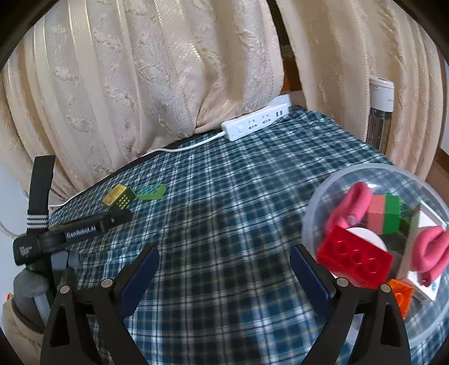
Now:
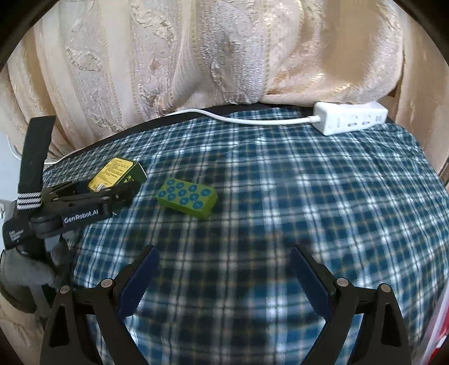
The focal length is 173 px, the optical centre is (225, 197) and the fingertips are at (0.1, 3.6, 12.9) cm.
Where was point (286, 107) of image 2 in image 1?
[211, 131]
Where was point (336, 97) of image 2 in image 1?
[232, 114]
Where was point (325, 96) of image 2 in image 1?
[227, 116]
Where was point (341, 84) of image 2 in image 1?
[234, 104]
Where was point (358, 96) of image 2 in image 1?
[245, 107]
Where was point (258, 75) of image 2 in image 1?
[184, 119]
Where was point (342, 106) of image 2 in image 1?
[240, 118]
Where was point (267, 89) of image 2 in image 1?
[194, 125]
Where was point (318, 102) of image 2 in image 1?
[222, 122]
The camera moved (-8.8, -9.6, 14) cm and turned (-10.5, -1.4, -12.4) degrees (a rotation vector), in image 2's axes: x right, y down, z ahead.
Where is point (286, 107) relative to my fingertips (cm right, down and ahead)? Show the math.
Match in image 1: (211, 131)
Lens distortion: too large to triangulate
Depth by eye ≈ 26.6 cm
Right of the camera ≈ 10.9 cm
Down from the camera ≈ -16.2 cm
From the fingertips = (right, down, depth) − fingertips = (10.9, -16.2, 26.6) − (0.1, 3.6, 12.9) = (10.8, -19.8, 13.7) cm
Between the fingers? no
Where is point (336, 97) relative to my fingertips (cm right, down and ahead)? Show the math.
Match in image 1: (232, 114)
Lens distortion: too large to triangulate
Depth by eye ≈ 17.8 cm
Right of the camera ≈ 15.7 cm
Down from the camera ≈ -14.1 cm
From the fingertips = (right, down, depth) − fingertips = (15.7, -14.1, 17.8) − (0.1, 3.6, 12.9) = (15.6, -17.7, 4.9) cm
Between the fingers? no
